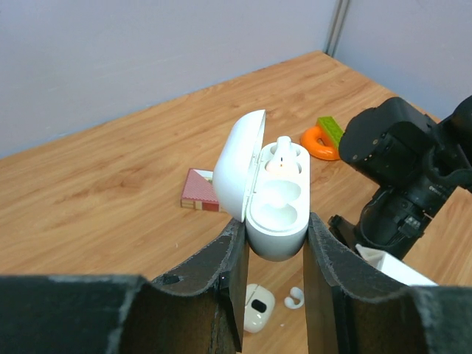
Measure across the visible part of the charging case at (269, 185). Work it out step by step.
Real span: about 4.9 cm
Edges: (230, 132), (305, 234)
Apparent span = sqrt((305 - 230)^2 + (234 - 132)^2) = 127 px
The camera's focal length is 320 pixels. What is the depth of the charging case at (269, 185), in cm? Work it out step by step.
Distance from the camera = focal length * real span / apparent span = 320 * 4.9 / 127 = 12.3 cm
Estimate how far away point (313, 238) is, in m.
0.11
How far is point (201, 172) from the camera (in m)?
0.51
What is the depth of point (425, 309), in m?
0.04
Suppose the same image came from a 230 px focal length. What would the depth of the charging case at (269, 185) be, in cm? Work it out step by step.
Distance from the camera = focal length * real span / apparent span = 230 * 4.9 / 127 = 8.9 cm
